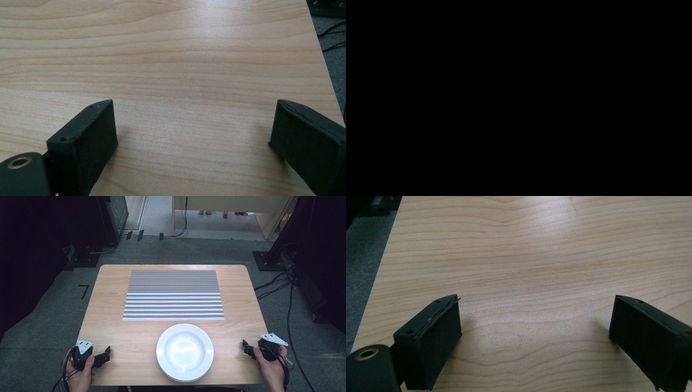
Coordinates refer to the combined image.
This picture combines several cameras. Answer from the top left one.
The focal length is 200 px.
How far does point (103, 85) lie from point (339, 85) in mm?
1239

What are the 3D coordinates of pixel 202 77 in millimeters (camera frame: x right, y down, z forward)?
(18, -13, 121)

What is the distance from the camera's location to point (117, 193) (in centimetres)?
9.1

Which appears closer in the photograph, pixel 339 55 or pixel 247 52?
pixel 247 52

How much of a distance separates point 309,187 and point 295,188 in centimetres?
2.7

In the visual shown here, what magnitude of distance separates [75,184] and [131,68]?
7.8 cm

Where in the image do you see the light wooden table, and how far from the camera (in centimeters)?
[189, 58], 12.8 centimeters

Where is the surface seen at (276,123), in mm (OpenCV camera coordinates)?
(44, 11, 83)

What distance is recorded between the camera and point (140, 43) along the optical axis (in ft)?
0.45

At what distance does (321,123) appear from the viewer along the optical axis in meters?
0.07

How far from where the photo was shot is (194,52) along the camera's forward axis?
131 millimetres

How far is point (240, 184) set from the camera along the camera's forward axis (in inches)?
3.62

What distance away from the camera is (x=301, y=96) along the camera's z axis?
0.11 m

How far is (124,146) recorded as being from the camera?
0.10 m

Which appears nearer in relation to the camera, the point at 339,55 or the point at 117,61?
the point at 117,61

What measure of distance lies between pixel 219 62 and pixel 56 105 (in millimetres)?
101

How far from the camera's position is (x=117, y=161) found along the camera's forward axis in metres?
0.10
